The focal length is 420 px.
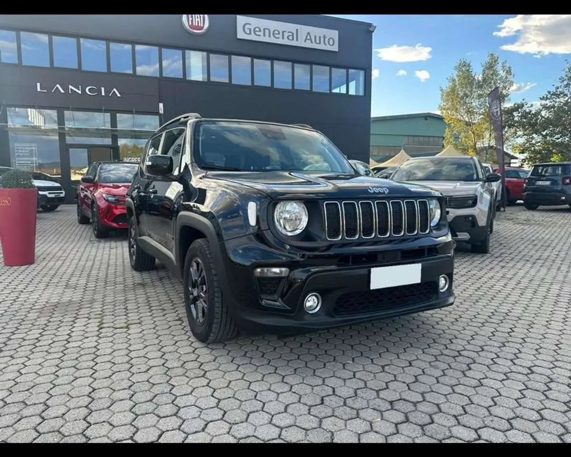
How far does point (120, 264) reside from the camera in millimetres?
6406

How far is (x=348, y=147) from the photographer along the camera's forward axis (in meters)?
21.7

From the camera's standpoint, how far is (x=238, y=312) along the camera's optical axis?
278 cm

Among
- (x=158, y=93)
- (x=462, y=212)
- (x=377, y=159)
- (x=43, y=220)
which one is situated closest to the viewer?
(x=462, y=212)

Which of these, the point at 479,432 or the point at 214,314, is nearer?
the point at 479,432

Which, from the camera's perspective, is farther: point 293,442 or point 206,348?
point 206,348

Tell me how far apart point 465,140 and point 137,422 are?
30.6m

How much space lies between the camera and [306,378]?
2795 mm

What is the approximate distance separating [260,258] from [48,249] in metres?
6.60

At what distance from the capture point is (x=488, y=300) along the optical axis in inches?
178

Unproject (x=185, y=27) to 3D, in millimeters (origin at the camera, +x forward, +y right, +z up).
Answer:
(18000, -4293, 8638)

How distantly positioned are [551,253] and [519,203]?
1289 cm

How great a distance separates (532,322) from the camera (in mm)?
3836

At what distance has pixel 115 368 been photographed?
9.61ft

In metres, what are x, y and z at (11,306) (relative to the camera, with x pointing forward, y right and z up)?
(4.36, -2.85, -0.81)

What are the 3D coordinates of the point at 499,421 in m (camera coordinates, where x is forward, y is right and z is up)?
(2.30, 1.18, -1.06)

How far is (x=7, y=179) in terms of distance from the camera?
20.5ft

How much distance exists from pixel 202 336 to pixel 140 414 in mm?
887

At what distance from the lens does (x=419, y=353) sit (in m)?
3.16

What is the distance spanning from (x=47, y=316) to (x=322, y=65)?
64.1 feet

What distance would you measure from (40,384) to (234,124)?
2725 millimetres

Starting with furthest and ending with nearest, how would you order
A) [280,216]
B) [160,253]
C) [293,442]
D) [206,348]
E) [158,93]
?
[158,93]
[160,253]
[206,348]
[280,216]
[293,442]

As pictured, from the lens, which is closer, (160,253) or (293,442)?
(293,442)
